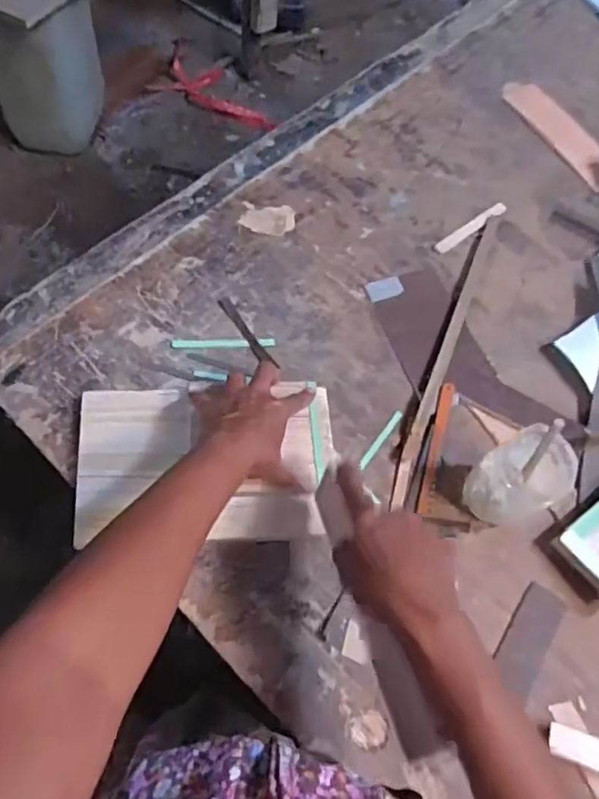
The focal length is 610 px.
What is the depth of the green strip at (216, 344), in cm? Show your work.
Opposite edges: (169, 344), (275, 343)
Actual size: about 11.1 cm
Apparent size = sqrt((275 - 169)^2 + (344 - 343)^2) = 106 px
Distance = focal length * actual size / apparent size = 610 * 11.1 / 106 = 63.9 cm
